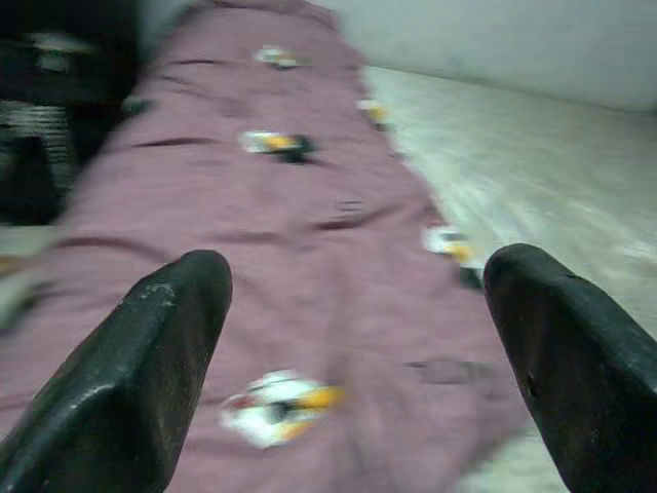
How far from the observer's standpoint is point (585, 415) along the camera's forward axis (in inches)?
2.56

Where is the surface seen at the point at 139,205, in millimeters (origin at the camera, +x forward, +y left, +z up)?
(489, 225, 46)

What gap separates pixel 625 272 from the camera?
623 millimetres

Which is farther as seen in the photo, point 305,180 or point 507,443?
point 305,180

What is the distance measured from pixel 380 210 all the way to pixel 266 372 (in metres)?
0.304

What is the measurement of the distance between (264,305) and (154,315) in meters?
0.328

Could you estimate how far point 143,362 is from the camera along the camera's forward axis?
0.060m

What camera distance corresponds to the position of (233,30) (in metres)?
1.023

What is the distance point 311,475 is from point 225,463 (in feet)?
0.204

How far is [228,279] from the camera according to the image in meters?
0.105

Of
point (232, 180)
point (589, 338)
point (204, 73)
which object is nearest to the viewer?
point (589, 338)

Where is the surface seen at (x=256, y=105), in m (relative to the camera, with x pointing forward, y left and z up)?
(0.796, 0.144, 0.266)

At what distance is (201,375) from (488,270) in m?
0.070

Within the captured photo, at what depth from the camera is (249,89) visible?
84.8 cm

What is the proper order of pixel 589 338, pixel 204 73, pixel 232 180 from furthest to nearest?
pixel 204 73 > pixel 232 180 > pixel 589 338

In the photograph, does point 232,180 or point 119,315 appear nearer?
point 119,315

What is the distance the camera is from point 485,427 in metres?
0.310

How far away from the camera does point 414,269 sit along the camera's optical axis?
483 mm

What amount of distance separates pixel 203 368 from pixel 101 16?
106.7 cm

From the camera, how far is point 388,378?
0.301m

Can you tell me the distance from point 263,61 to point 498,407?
3.029 feet

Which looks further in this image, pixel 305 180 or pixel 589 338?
pixel 305 180

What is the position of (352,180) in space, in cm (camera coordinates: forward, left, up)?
(63.3, -3.2, 9.8)
